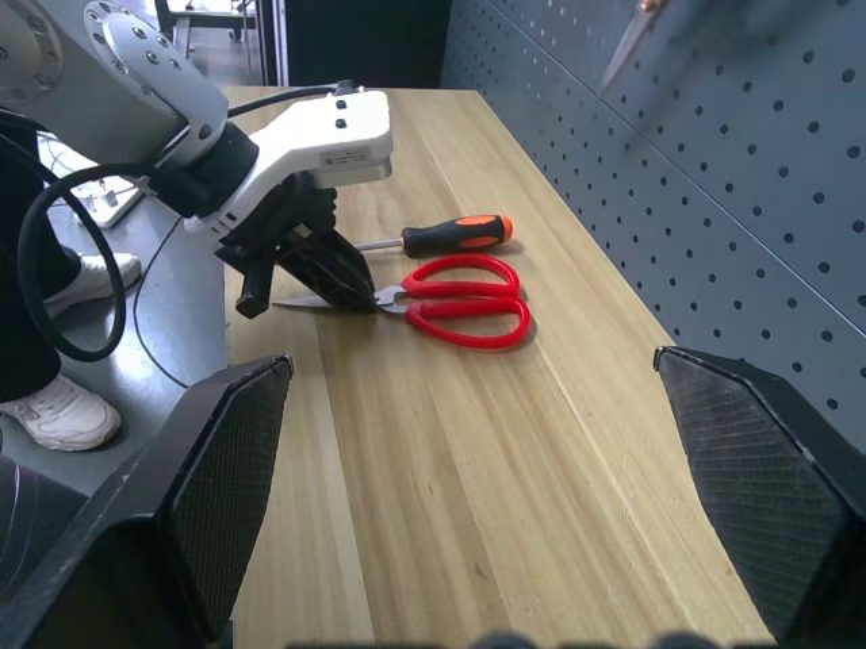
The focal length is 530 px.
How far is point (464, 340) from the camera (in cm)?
33.2
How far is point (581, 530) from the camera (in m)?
0.254
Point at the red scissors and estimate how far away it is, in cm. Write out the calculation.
Location: (491, 298)
Endpoints: (376, 302), (524, 302)
Apparent size = 524 - 376 = 148 px
Real size ~ 9.9 cm
Depth = focal length * real size / apparent size = 530 * 9.9 / 148 = 35.5 cm
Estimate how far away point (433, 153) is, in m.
0.509
